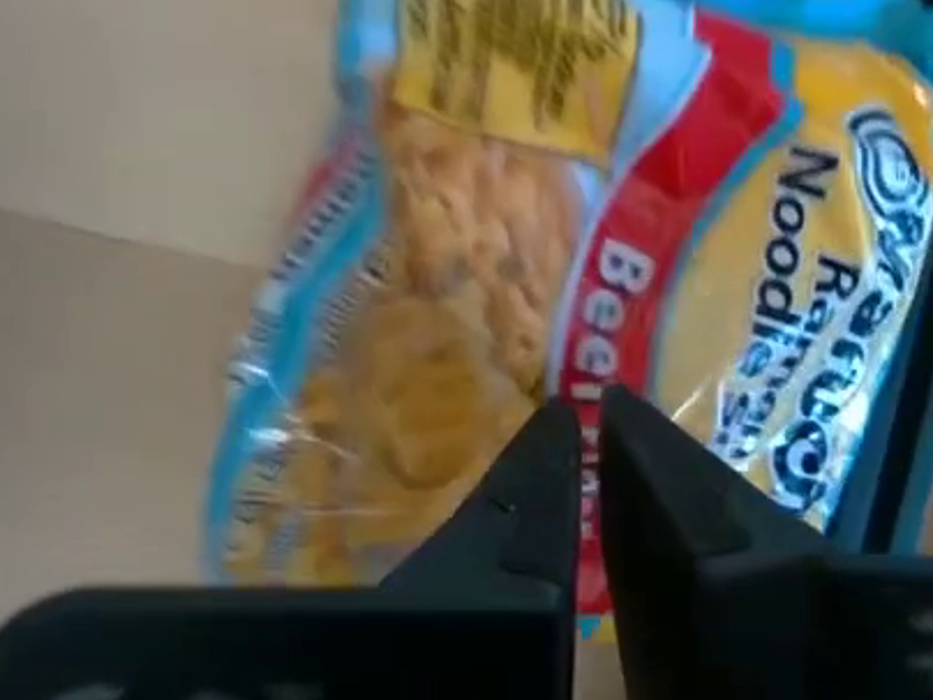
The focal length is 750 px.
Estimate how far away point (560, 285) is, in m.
0.110
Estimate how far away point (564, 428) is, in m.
0.092
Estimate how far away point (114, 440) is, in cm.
12.7
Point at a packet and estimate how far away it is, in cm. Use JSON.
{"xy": [617, 202], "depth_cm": 11.1}
